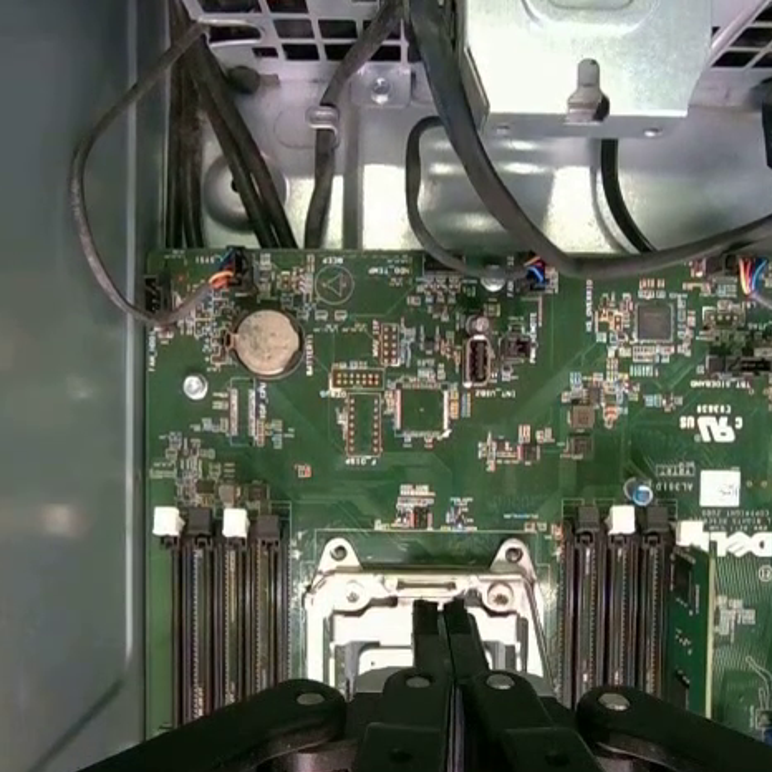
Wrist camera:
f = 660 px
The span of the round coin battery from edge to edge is 1 inch.
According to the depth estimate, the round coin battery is 8 inches from the camera.
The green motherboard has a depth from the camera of 8 inches.
